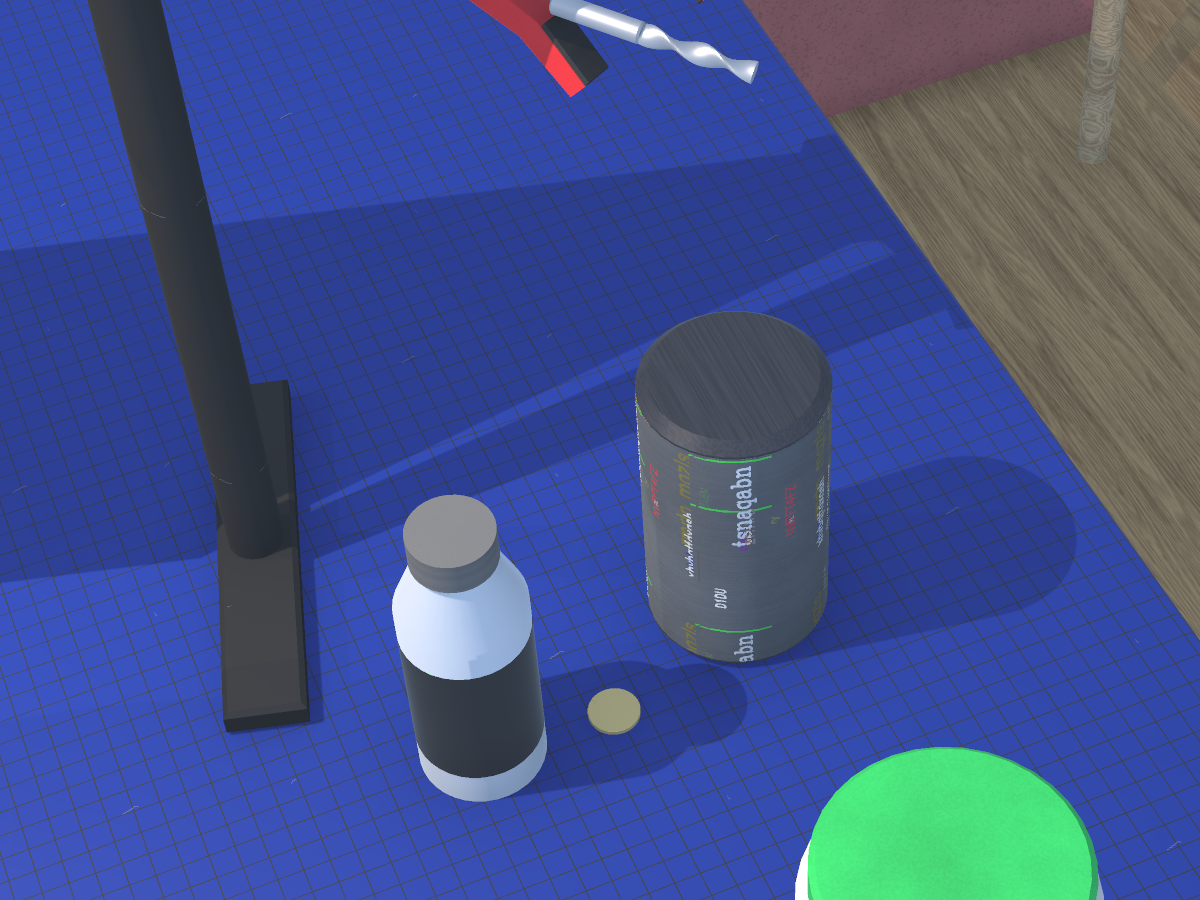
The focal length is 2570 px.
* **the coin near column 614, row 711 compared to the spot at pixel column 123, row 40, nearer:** spot at pixel column 123, row 40
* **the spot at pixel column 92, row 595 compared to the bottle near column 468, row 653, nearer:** bottle near column 468, row 653
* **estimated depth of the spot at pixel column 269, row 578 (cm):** 95.0
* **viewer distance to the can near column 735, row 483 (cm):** 84.7
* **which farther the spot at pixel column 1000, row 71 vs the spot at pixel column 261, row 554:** spot at pixel column 1000, row 71
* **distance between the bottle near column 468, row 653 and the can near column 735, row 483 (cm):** 10.4
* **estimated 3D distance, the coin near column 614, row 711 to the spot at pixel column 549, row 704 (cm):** 2.4
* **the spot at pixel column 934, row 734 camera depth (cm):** 90.4
